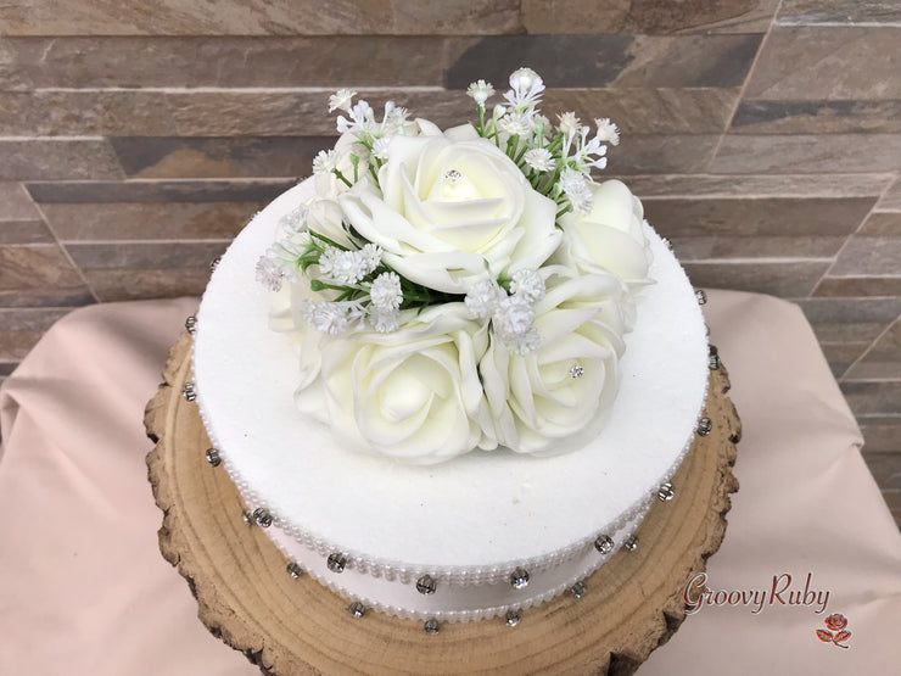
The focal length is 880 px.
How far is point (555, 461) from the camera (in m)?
0.346
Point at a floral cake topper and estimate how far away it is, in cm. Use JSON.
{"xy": [462, 277], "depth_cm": 30.4}
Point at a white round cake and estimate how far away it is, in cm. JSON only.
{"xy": [460, 498], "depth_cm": 33.5}
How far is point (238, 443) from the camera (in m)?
0.345
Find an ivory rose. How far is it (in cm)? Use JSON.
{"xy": [452, 212], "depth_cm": 30.1}
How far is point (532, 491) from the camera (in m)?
0.338
